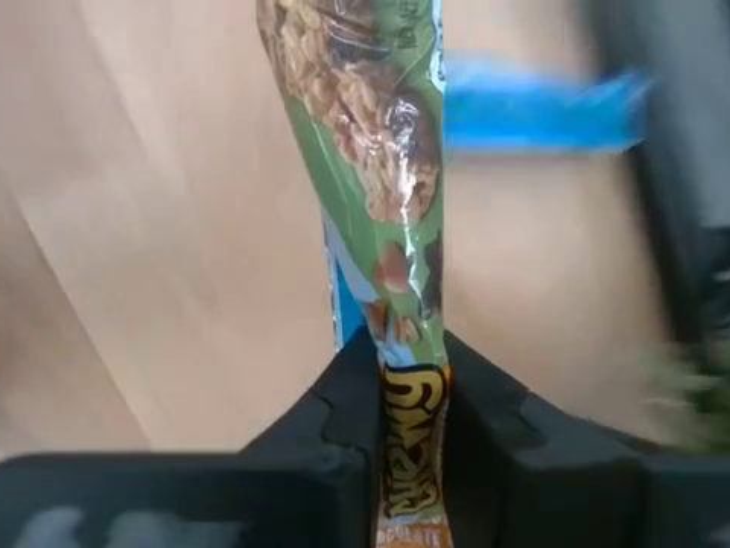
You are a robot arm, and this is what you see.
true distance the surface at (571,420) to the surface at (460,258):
15.4 cm
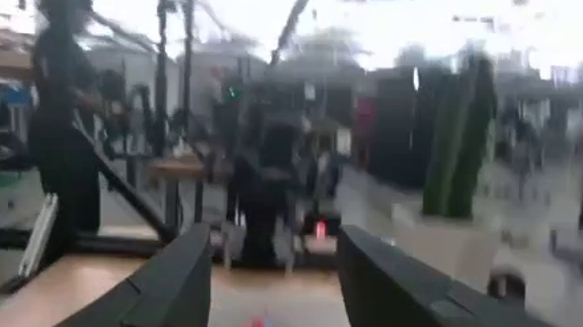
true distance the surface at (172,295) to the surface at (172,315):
0.3 cm
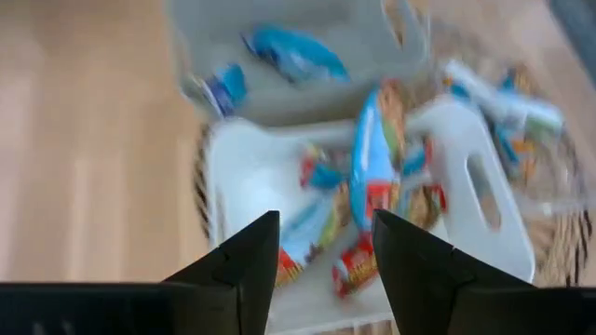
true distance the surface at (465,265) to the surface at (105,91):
37.7 cm
